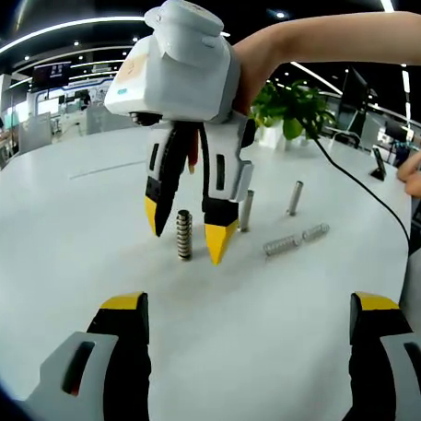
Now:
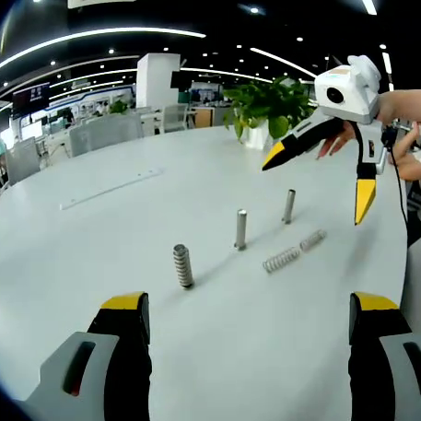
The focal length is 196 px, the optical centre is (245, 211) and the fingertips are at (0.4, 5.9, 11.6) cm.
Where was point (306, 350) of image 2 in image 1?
[301, 338]
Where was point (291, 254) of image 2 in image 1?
[293, 241]
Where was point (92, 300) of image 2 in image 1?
[88, 269]
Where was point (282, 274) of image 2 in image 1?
[282, 260]
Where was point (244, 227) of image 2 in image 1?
[249, 209]
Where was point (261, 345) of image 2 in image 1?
[254, 327]
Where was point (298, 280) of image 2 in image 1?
[297, 267]
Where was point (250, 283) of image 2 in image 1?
[249, 264]
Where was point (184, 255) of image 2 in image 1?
[188, 221]
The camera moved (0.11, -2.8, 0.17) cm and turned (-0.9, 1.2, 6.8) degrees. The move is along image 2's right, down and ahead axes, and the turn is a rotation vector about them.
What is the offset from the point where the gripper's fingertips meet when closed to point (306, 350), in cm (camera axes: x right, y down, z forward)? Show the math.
Same point in image 1: (301, 338)
Lens distortion: too large to triangulate
Estimated depth ≈ 14.1 cm
Right of the camera ≈ 5.7 cm
Down from the camera ≈ 13.0 cm
From the fingertips = (right, down, depth) − fingertips = (5.7, 13.0, 14.1) − (0.4, 5.9, 11.6) = (5.3, 7.1, 2.5) cm
If I closed now, would that point be between the fingertips? no
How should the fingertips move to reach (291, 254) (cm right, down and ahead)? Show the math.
Same point in image 1: (293, 241)
Lens distortion: small
Without the rotation = (293, 241) rotated by (0.9, -1.2, -6.8) degrees = (292, 232)
Disparity in y = 232 − 254 = -22 px
Pixels from centre = 232 − 211 = 21 px
Depth = (focal length × move down − pixels from centre × move ahead) / disparity = (196 × (-2.8) − 21 × 0.17) / (-22) = (-548.8 − 3.57) / (-22) = -552.37 / (-22) = 25.1 cm
Right of the camera ≈ 6.2 cm
Down from the camera ≈ 5.8 cm
From the fingertips = (right, down, depth) − fingertips = (6.2, 5.8, 25.1) − (0.4, 5.9, 11.6) = (5.8, -0.1, 13.5) cm
If I closed now, would that point be between the fingertips? no
